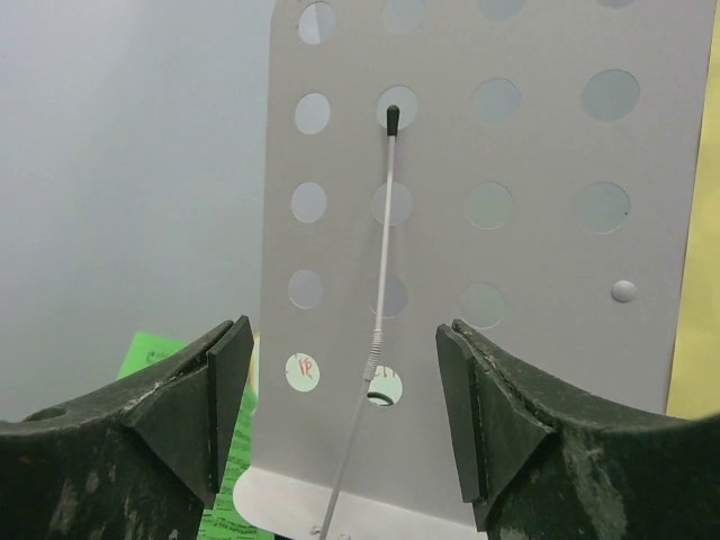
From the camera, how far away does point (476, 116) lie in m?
0.185

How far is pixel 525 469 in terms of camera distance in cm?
7.6

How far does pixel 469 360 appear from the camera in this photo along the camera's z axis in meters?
0.113

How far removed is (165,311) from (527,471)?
64.7 cm

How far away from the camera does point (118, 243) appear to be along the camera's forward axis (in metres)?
0.608

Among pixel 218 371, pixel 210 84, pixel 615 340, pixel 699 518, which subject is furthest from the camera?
pixel 210 84

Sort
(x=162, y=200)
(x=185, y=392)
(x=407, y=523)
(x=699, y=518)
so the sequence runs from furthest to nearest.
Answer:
(x=162, y=200) > (x=407, y=523) > (x=185, y=392) > (x=699, y=518)

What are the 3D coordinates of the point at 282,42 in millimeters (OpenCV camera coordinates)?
(-40, -114, 215)

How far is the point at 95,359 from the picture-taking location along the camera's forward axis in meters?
0.660

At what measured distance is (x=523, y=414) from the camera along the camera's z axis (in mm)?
77

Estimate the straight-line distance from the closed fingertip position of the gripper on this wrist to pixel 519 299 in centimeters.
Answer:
7.9

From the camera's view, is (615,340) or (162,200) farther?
(162,200)

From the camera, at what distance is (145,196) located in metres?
0.591

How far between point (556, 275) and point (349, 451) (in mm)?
126

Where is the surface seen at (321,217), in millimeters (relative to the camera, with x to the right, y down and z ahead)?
(-20, -27, 214)

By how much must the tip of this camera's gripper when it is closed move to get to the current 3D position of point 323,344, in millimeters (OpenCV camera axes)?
(-14, 16, 68)

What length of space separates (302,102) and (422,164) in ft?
0.225

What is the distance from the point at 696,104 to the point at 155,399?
0.196 metres

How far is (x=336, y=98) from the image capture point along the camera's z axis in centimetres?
20.7

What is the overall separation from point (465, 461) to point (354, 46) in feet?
0.589

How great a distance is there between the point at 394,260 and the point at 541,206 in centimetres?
6.6

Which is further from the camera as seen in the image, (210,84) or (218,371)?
(210,84)

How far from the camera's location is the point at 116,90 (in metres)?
0.555

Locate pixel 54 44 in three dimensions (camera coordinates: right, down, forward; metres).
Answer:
(-0.383, -0.284, 0.540)

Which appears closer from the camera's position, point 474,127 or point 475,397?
point 475,397

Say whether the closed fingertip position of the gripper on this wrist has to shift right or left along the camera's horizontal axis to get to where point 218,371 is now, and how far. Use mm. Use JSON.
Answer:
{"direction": "left", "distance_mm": 35}

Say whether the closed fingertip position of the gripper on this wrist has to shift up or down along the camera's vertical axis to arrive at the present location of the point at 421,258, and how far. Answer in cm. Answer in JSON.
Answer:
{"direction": "up", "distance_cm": 2.6}
